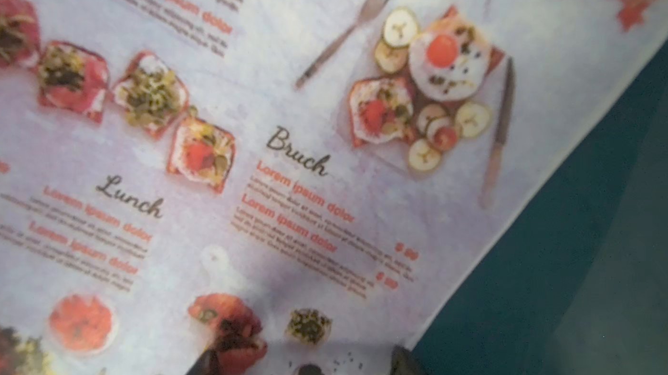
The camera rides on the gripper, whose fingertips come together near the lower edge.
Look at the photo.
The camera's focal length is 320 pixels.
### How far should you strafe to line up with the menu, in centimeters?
1.3 cm to the left.

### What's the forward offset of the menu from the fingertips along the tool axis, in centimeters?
Approx. 1.2 cm.

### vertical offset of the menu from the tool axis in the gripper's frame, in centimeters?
6.8 cm up.

